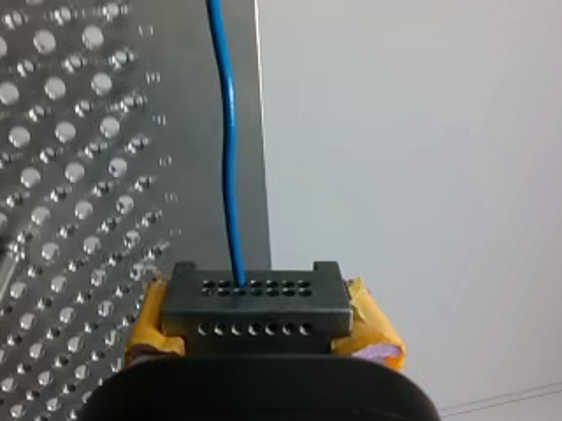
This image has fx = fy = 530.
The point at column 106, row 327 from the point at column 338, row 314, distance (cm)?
20.6 centimetres
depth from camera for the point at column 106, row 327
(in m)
0.284 metres
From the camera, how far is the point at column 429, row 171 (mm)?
1014 millimetres
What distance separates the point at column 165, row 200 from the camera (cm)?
26.3 centimetres
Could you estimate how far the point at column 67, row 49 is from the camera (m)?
0.225 metres
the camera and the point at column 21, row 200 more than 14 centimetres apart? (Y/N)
Y
